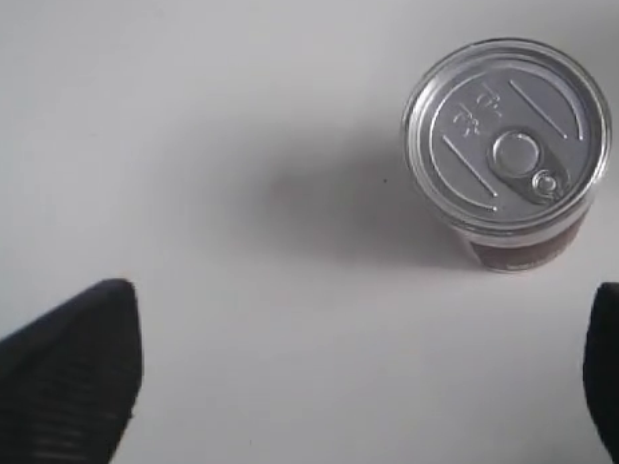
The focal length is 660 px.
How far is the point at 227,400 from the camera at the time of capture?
371 mm

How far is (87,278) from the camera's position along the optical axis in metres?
0.410

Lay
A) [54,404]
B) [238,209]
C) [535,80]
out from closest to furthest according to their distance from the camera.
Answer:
1. [54,404]
2. [535,80]
3. [238,209]

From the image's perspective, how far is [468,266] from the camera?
0.342 m

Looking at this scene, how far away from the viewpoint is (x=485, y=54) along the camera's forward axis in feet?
0.759

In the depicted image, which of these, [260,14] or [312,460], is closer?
[312,460]

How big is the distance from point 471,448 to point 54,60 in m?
0.350

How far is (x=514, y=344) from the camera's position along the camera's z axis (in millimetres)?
329

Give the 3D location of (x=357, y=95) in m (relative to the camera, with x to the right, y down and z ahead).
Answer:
(0.028, -0.079, 0.375)

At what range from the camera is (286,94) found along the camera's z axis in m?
0.389

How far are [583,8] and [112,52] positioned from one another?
29.0 centimetres

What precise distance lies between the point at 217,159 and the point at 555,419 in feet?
0.758

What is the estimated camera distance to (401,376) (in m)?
0.344

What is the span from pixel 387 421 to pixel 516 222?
0.530ft

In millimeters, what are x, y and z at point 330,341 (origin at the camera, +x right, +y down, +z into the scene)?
(12, 58, 359)

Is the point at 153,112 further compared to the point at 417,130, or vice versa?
the point at 153,112

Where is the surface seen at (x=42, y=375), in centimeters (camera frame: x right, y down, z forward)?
(-3.3, 1.8, 8.8)

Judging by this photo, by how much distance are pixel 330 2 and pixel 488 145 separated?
0.203m

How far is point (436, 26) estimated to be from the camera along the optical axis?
36.8 cm

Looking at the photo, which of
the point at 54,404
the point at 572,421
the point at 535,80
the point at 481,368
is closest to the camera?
the point at 54,404

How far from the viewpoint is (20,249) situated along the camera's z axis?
0.427 meters

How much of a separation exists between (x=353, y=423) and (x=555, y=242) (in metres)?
0.148

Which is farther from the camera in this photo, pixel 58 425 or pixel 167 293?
pixel 167 293
